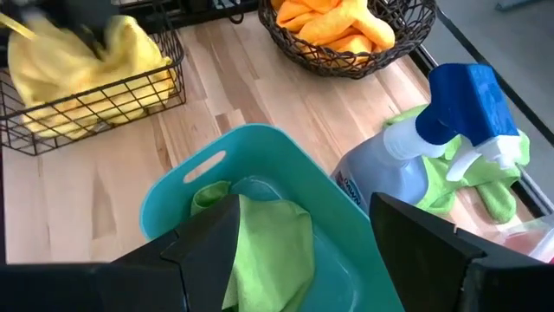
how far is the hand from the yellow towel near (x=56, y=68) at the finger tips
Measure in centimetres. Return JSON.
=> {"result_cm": 44.6}
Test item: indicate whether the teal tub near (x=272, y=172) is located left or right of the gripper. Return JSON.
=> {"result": "left"}
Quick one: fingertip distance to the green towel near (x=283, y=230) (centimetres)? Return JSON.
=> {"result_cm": 27.5}
